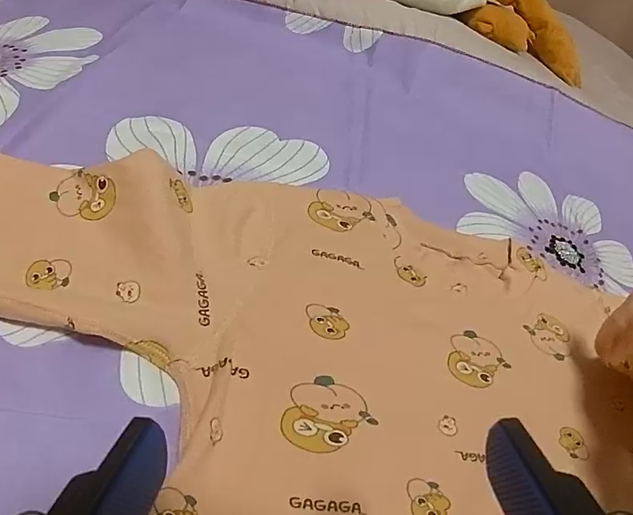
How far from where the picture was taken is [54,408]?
189 mm

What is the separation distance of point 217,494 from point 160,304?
0.331 ft

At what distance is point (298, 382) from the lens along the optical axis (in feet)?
0.781

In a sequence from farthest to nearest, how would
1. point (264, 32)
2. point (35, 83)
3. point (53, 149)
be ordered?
1. point (264, 32)
2. point (35, 83)
3. point (53, 149)

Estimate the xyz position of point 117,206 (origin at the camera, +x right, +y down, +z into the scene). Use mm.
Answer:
(-118, -32, 274)

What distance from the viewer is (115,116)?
0.352m

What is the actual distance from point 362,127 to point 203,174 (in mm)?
181

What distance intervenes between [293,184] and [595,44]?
110.9cm

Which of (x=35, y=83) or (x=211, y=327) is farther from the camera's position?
(x=35, y=83)

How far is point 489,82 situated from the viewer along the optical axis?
56.1 centimetres

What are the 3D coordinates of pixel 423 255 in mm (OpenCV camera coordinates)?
(76, -2, 344)

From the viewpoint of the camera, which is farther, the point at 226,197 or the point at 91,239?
the point at 226,197

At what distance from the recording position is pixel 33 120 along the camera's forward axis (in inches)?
12.58

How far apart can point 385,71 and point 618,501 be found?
50.5 centimetres

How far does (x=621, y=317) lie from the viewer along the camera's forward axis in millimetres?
275

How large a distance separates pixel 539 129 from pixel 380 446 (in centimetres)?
48.8

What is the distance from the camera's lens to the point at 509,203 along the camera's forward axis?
0.454 meters

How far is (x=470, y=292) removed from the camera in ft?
1.103

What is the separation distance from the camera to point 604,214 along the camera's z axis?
516mm

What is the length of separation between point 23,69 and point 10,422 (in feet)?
1.090

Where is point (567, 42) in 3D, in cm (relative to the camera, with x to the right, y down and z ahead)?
(43.1, -38.3, 72.0)

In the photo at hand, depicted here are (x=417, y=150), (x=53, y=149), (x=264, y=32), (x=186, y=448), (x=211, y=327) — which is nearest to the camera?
(x=186, y=448)

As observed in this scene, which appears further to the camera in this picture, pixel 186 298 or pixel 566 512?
pixel 186 298
